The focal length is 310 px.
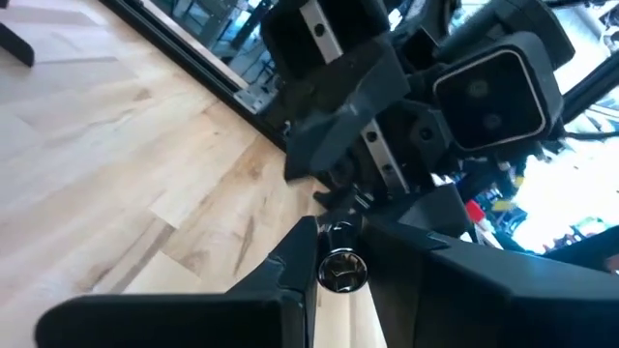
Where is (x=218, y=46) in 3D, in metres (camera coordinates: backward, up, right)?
(-2.252, 0.942, -0.679)

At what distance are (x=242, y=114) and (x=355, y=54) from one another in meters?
0.458

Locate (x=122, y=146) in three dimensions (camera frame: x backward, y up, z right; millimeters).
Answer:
(-319, 31, -195)

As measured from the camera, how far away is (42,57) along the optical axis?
329mm

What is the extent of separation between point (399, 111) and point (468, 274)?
131 millimetres

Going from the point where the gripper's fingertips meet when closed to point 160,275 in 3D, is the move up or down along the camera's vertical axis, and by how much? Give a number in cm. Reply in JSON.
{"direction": "down", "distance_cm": 6.0}

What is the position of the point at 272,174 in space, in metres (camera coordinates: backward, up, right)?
(-0.501, 0.004, -0.063)

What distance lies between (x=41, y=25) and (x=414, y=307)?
49.8cm

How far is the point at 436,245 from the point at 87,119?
0.359 m

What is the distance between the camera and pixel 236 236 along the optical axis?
34.4 centimetres

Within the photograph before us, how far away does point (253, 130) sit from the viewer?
1.859 feet

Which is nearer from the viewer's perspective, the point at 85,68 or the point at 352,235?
the point at 352,235

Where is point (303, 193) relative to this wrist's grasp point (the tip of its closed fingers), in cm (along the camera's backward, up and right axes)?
(-42.0, -0.9, -2.5)

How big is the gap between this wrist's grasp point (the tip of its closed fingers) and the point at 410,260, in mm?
42

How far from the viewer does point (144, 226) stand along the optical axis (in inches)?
10.69

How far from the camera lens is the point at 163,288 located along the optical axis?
0.245 m

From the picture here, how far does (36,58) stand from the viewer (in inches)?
12.69

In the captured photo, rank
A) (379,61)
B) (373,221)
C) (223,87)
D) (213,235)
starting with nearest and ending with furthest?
1. (373,221)
2. (379,61)
3. (213,235)
4. (223,87)

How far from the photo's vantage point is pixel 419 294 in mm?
63

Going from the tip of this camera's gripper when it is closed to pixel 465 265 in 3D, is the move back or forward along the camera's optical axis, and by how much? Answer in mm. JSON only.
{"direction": "back", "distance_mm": 57}

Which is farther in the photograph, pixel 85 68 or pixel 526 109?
pixel 85 68

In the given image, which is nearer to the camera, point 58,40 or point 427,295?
point 427,295

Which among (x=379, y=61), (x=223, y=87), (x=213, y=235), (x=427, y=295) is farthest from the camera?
(x=223, y=87)

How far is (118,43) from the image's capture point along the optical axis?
1.497 ft

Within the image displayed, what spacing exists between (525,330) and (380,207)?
0.134m

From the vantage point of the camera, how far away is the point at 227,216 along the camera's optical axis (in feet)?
1.175

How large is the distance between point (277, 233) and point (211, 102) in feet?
0.887
